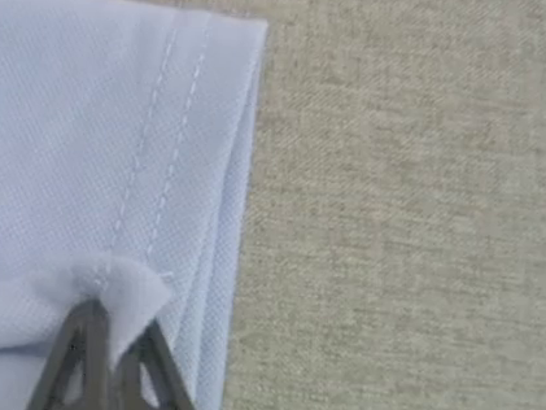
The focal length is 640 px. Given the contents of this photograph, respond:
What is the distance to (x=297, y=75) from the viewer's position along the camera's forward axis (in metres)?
0.146

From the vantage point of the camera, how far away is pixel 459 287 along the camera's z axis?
0.137 m

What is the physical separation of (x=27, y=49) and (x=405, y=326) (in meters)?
0.094

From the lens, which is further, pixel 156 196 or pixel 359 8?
pixel 359 8

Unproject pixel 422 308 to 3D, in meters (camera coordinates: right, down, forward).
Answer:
(0.028, 0.020, 0.134)

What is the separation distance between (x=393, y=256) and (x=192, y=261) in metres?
0.040

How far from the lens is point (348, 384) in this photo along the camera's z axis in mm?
127

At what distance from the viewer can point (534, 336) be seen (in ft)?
0.452

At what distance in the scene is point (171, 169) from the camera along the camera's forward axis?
0.414 ft

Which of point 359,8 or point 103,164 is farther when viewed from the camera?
point 359,8

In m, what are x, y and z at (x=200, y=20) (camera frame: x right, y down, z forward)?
(-0.015, -0.039, 0.141)

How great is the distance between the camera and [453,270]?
0.138 meters

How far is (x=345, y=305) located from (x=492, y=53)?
6.6 centimetres

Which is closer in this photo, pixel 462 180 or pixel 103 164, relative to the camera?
pixel 103 164

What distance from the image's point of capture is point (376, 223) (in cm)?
13.8

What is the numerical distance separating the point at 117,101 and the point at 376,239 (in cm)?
5.8

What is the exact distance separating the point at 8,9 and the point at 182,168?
0.052 metres

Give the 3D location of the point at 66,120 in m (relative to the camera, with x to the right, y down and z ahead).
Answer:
(-0.041, -0.018, 0.126)

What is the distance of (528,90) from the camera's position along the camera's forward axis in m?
0.156

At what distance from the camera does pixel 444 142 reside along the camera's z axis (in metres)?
0.147
